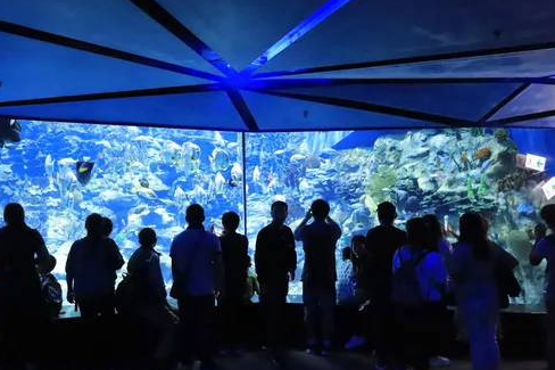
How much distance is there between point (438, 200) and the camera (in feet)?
66.0

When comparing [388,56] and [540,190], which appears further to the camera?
[540,190]

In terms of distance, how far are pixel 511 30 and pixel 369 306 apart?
122 inches

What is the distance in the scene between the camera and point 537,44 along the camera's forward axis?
4.35 meters

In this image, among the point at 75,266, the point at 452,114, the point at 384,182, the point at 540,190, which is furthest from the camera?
the point at 384,182

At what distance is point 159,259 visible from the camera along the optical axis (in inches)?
188

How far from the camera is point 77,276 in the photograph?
441cm

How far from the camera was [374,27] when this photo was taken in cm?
389

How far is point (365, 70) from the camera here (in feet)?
16.7

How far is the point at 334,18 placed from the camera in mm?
3673

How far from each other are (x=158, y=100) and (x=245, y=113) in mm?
1384

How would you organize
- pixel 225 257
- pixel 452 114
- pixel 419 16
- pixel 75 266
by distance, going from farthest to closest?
pixel 452 114, pixel 225 257, pixel 75 266, pixel 419 16

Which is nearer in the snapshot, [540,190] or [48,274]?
[48,274]

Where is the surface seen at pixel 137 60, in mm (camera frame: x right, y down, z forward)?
(-1487, -1312, 4773)

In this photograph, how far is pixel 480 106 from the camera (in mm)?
6825

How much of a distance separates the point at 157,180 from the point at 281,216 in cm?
2040

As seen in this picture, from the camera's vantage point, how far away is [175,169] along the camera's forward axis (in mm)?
24744

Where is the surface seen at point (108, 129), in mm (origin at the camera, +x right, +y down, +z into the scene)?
(-8881, -2931, 23622)

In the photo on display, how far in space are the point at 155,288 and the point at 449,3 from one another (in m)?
3.63

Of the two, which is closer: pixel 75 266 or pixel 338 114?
pixel 75 266

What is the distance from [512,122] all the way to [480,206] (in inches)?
494

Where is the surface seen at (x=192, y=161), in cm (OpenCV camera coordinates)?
(-269, -76, 1440)

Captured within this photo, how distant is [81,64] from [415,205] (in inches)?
693
